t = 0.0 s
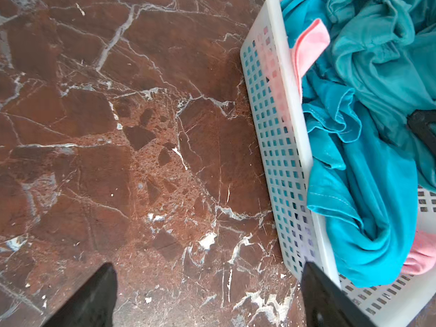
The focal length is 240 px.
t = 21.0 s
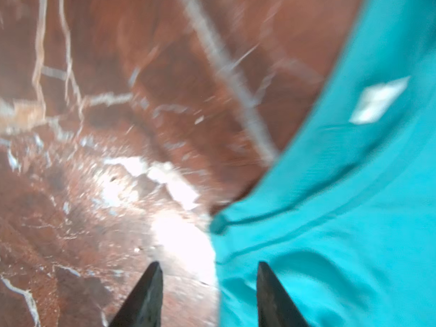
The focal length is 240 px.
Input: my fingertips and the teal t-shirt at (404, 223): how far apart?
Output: Looks like 0.120 m.
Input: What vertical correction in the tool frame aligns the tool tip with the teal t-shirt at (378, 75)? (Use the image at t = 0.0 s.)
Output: You need 0.039 m up.
